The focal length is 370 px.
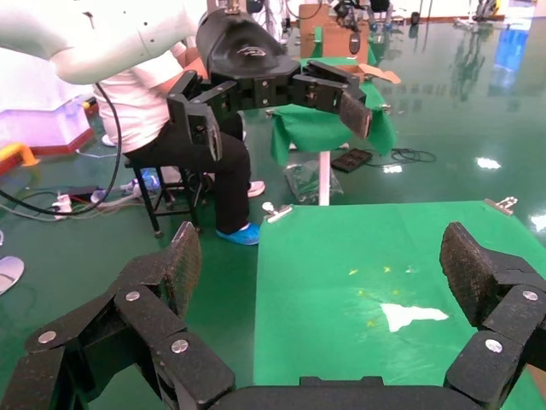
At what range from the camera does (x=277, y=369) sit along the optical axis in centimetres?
57.5

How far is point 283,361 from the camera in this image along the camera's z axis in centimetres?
58.5

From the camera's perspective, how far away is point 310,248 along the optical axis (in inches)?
31.77

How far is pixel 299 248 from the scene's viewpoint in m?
0.81

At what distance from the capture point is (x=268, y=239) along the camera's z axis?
847mm

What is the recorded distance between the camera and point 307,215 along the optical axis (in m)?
0.91

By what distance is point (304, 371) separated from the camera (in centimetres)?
56.9

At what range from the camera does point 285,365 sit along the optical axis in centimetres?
57.9

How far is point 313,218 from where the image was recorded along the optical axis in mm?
902
